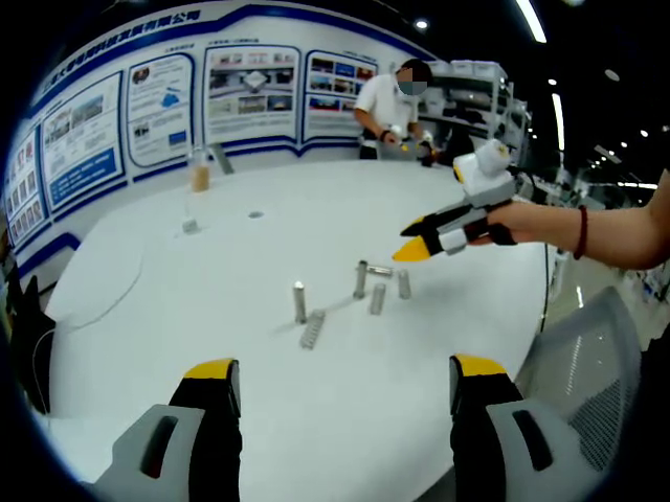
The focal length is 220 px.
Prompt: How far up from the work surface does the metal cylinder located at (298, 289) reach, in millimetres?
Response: 58

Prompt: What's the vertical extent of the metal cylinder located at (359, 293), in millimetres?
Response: 55

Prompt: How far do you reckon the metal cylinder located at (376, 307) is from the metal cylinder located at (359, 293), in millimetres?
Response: 31

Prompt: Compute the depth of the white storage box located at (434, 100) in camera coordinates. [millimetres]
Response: 2045

